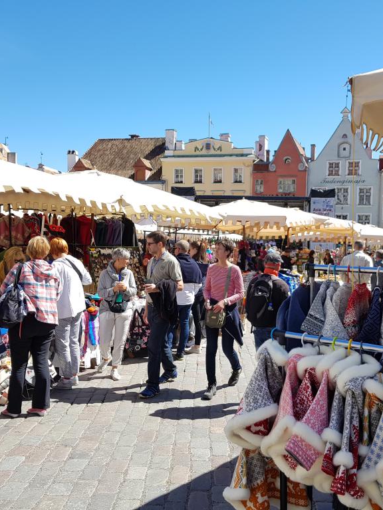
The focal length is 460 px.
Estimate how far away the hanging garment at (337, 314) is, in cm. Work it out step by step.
Endpoints: (334, 283), (332, 338)
Actual span ≈ 29.2 cm
Apparent span = √((334 - 332)² + (338 - 283)²) = 55 px
Depth = focal length × actual span / apparent span = 460 × 29.2 / 55 = 244.2 cm
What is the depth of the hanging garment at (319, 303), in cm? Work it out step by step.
Endpoints: (328, 281), (309, 334)
Actual span ≈ 31.2 cm
Apparent span = √((328 - 309)² + (334 - 281)²) = 56 px
Depth = focal length × actual span / apparent span = 460 × 31.2 / 56 = 256.3 cm
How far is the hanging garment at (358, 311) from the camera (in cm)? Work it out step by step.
Endpoints: (364, 283), (349, 338)
Actual span ≈ 30.7 cm
Apparent span = √((364 - 349)² + (338 - 283)²) = 57 px
Depth = focal length × actual span / apparent span = 460 × 30.7 / 57 = 247.8 cm
